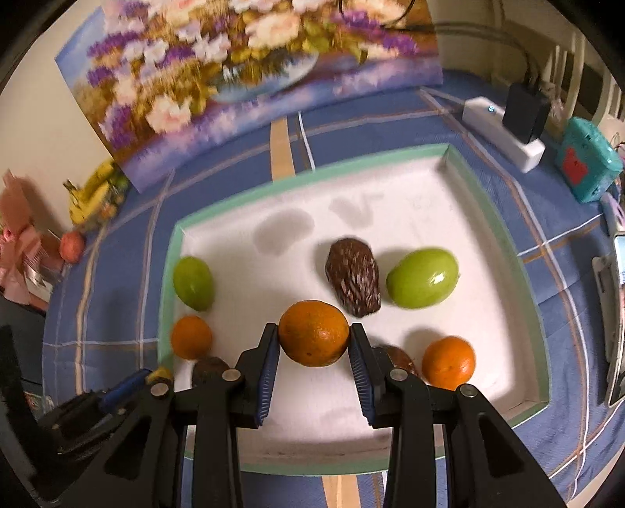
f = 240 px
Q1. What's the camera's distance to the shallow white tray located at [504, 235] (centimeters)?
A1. 13.5 cm

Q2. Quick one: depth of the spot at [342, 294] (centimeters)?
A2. 16.1 cm

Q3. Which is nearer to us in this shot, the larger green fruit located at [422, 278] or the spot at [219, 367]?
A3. The larger green fruit located at [422, 278]

